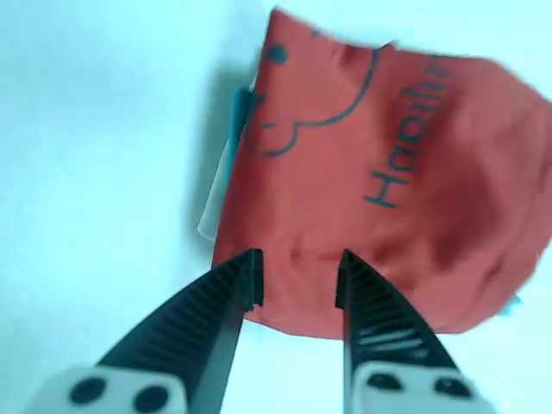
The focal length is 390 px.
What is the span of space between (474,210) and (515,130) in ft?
0.151

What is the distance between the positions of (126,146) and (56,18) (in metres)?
0.076

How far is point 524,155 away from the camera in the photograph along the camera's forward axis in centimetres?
19.9

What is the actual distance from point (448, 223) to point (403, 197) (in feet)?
0.086

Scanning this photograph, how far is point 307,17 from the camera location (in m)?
0.232

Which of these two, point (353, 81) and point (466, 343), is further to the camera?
point (466, 343)

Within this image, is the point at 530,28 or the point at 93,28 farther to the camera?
the point at 530,28

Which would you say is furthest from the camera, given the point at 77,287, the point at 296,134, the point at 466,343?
the point at 466,343

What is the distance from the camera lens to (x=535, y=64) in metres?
0.259

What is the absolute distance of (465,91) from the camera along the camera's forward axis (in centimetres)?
19.5

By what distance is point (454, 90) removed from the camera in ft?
0.642

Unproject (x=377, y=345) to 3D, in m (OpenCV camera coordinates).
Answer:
(0.021, 0.032, 0.089)

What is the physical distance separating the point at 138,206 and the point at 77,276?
2.10 inches

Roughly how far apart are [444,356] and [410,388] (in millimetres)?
15

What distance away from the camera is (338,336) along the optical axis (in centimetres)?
20.8

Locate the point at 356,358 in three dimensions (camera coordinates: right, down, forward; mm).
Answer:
(16, 33, 85)

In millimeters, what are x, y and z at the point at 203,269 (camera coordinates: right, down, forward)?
(-50, 38, 237)

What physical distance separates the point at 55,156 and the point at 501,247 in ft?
0.797

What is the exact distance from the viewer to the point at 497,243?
19.5 cm

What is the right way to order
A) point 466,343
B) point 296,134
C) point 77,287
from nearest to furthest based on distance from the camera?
point 296,134
point 77,287
point 466,343

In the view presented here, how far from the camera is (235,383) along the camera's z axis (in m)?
0.246

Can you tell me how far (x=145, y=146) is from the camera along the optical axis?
225 mm

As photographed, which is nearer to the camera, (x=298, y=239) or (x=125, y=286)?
(x=298, y=239)
